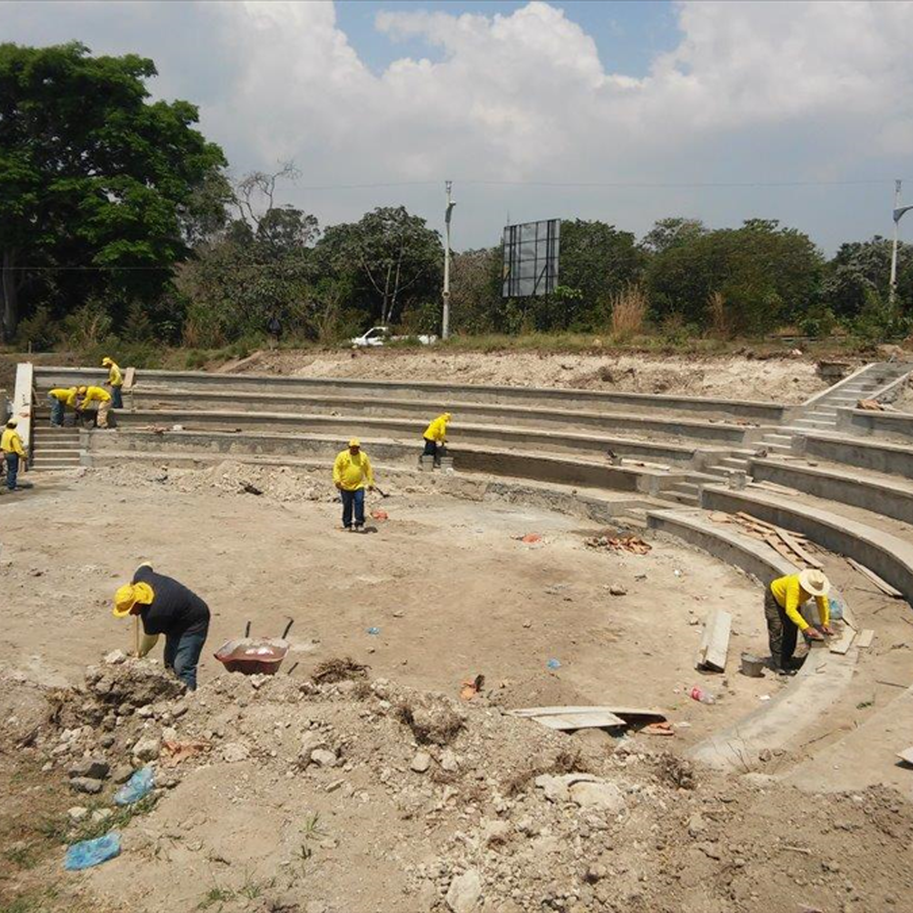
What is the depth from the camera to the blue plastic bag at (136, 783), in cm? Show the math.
Edge pixels: (153, 768), (119, 805)
Real size across the line of sight ≈ 30.6 cm
Size in the image = √((153 - 119)² + (805 - 768)²) = 50 px
Focal length ≈ 860 px
Distance = focal length × real size / size in the image = 860 × 30.6 / 50 = 526.3 cm
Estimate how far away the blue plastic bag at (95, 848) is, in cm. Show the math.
Edge pixels: (63, 863), (121, 844)
Real size across the line of sight ≈ 32.6 cm
Size in the image = √((121 - 63)² + (863 - 844)²) = 61 px
Distance = focal length × real size / size in the image = 860 × 32.6 / 61 = 459.6 cm
